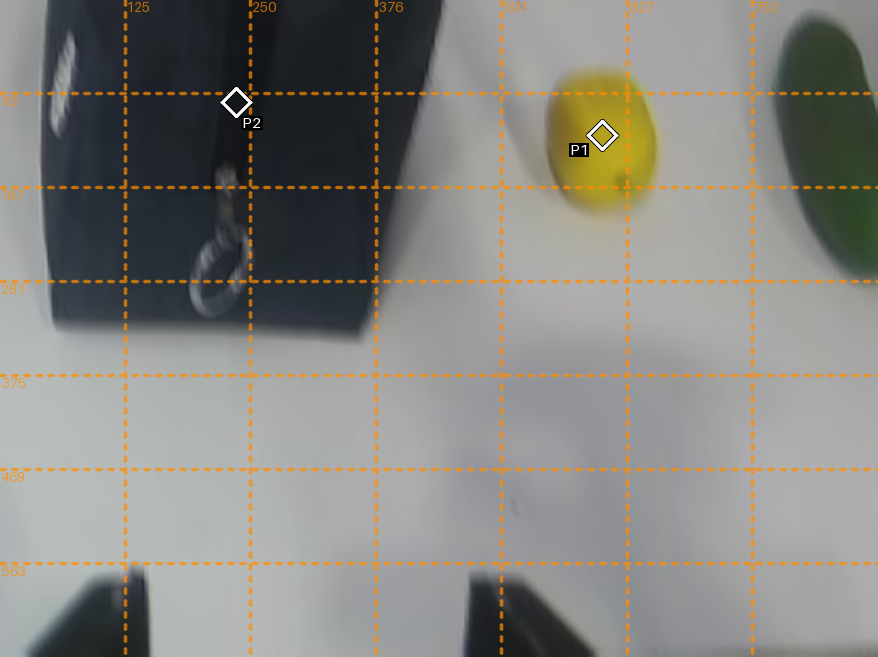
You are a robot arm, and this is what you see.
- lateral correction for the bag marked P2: Left 2 centimeters.
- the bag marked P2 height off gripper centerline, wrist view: Up 4 centimeters.
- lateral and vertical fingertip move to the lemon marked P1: Right 14 centimeters, up 1 centimeter.
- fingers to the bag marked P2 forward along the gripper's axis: 23 centimeters.
